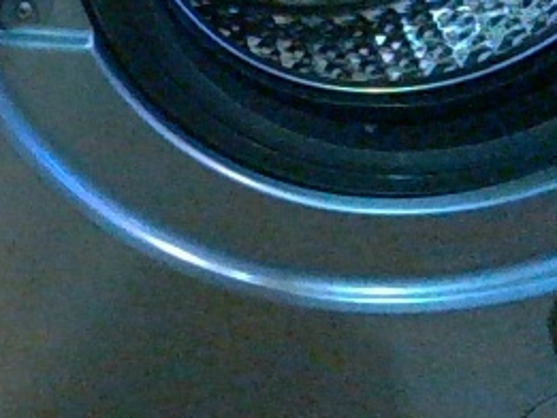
Is the washing machine near 250,340 located more distant from the camera compared to the spot at 92,207? Return JSON.
=> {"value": true}
Can you tell how far the spot at 9,175 is from the camera (cm)? Return JSON.
=> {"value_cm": 48.3}
Checking: how far is the spot at 223,220 from my camera right now (cm)? Return JSON.
=> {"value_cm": 52.2}
What depth would a depth sensor at the camera report for the spot at 346,276 (cm)? Return JSON.
=> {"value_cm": 55.7}
I'm wondering how far the spot at 449,154 is from the washing machine near 250,340. Give it in cm. Return JSON.
=> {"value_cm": 17.7}
